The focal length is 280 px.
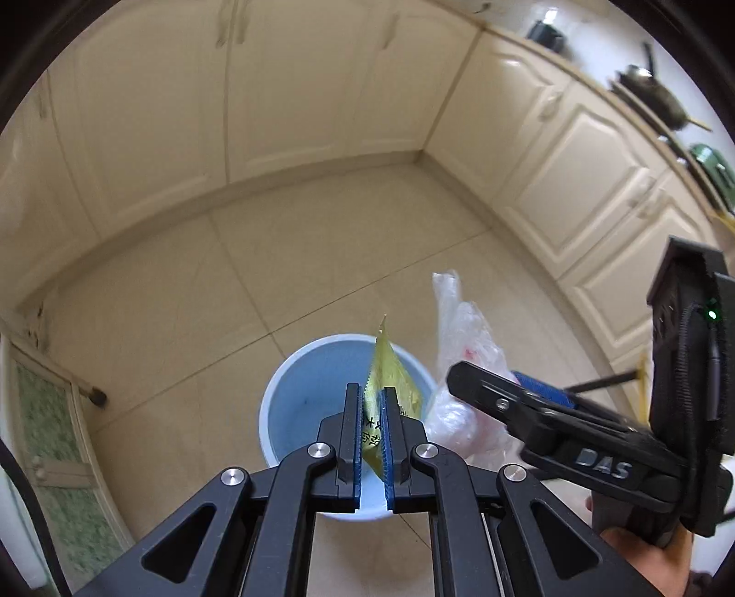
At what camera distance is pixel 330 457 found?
0.245 feet

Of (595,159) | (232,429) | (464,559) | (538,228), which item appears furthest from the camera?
(538,228)

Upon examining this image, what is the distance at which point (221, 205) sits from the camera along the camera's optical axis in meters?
0.792

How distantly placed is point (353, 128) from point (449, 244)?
0.555 metres

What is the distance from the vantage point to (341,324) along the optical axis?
2.329 ft

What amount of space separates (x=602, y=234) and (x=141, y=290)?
1.485 m

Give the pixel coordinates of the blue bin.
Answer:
(313, 404)

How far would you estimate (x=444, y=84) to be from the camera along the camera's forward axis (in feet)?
2.832

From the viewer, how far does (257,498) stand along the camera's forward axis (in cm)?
6.0

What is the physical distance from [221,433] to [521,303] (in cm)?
97.2

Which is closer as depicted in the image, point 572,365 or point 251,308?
point 251,308

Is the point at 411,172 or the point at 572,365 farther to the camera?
the point at 411,172

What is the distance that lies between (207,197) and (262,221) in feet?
0.687

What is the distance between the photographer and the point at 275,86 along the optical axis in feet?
1.811

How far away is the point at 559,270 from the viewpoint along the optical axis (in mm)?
1033

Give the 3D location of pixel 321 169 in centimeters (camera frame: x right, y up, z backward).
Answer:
(-18.2, 59.2, -98.1)

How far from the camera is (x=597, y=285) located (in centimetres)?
91.0

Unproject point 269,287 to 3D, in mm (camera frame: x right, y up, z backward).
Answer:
(-254, 98, -708)
